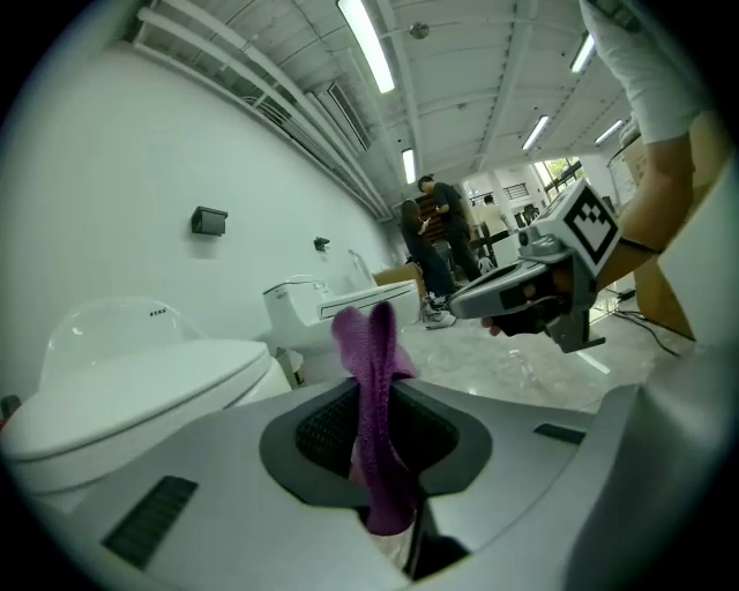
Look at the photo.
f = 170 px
**Question:** Which is the more faraway one, the point at x=305, y=224 or the point at x=509, y=158?
**Answer:** point at x=509, y=158

**Question:** Please determine how far apart the point at x=509, y=158 and the point at x=305, y=224 are. (Unit: m) Number only.
**Answer:** 5.7

**Question:** Checking: how far is the point at x=265, y=188 from my camera right now? (Unit: m) Number only.
**Answer:** 1.2

**Question:** distance from the point at x=265, y=188 to the point at x=352, y=214? (Unit: m) Number only.
**Answer:** 2.2

**Question:** Out of the point at x=208, y=297 and the point at x=355, y=135, which is closer in?
**Answer:** point at x=208, y=297

**Question:** Checking: how far is the point at x=280, y=309 from my camera right now? (Unit: m) Number only.
**Answer:** 0.8

**Question:** Depth estimate for the point at x=352, y=214, please. (Unit: m) Number only.
**Answer:** 3.3

